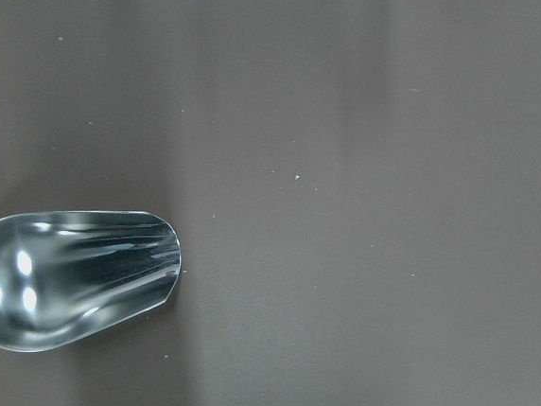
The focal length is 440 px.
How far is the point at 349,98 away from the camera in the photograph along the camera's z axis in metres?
0.328

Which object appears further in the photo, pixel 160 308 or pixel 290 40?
pixel 160 308

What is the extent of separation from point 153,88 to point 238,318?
0.618ft

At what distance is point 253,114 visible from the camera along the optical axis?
1.075 feet

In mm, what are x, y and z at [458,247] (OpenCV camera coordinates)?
(147, 35, 344)

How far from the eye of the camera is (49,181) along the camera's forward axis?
1.083 ft

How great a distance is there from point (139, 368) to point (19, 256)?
0.413 feet

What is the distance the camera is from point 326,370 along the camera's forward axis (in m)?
0.354

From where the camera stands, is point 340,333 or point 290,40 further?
point 340,333

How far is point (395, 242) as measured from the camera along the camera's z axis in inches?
13.49

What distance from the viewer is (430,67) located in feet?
1.073

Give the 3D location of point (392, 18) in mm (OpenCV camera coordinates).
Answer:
(90, -136, 322)

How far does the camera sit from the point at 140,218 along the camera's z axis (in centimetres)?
32.4

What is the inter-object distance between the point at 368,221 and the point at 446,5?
6.69 inches

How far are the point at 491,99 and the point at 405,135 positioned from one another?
0.070m

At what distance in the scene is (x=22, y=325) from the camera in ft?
1.018
